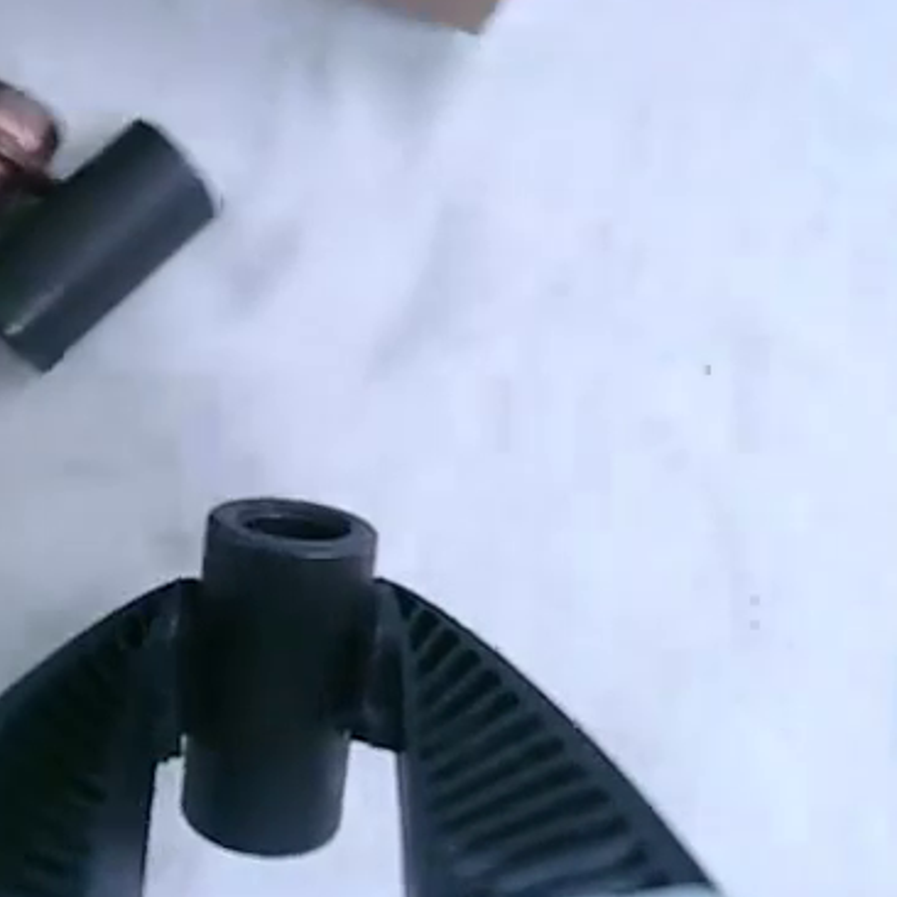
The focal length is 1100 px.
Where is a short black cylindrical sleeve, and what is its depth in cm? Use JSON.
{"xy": [280, 677], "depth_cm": 11.7}
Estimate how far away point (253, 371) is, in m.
0.166
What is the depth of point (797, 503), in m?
0.168
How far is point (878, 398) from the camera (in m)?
0.172
